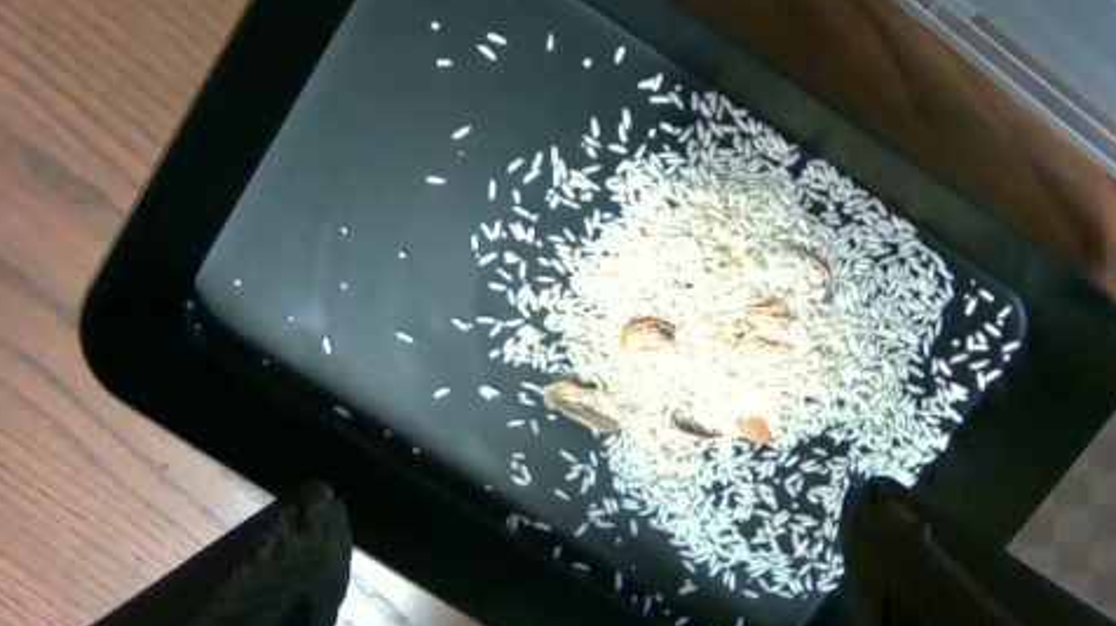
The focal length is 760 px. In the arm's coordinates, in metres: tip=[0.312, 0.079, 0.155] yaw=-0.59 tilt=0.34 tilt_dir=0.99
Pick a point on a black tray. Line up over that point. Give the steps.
Black tray: at (245, 402)
Where the gripper would land: (587, 296)
Gap right in the picture: about -0.116 m
Gap up in the picture: about -0.037 m
Picture right, in the arm's axes = (cos(yaw), sin(yaw)) = (cos(-0.59), sin(-0.59)) = (0.831, -0.556)
Picture up, in the arm's axes = (-sin(yaw), cos(yaw)) = (0.556, 0.831)
Move = gap right * picture right + gap up * picture up = -0.116 * (0.831, -0.556) + (-0.037) * (0.556, 0.831) = (-0.117, 0.034) m
Target = tip + move = (0.312, 0.079) + (-0.117, 0.034) = (0.195, 0.113) m
Length of the move = sqrt((-0.117)^2 + 0.034^2) = 0.122 m
Lined up already (within 0.02 m)? 0.122 >= 0.02, so no
